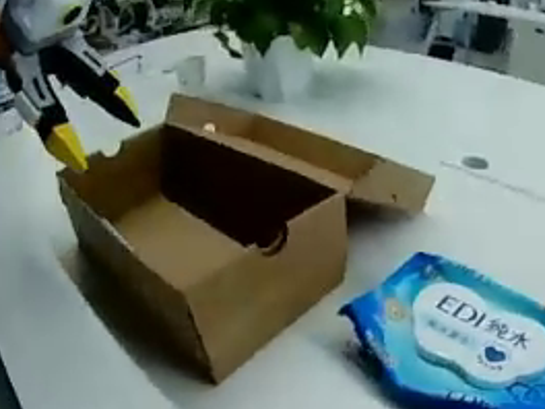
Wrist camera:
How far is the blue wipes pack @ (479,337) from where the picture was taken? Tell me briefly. Approximately 0.263 m.
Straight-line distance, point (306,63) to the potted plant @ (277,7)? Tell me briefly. Just about 0.161 m.
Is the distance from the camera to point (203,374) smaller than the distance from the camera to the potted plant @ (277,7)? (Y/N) Y.
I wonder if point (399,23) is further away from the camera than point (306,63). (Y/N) Y.
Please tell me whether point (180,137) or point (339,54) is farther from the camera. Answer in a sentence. Point (339,54) is more distant.
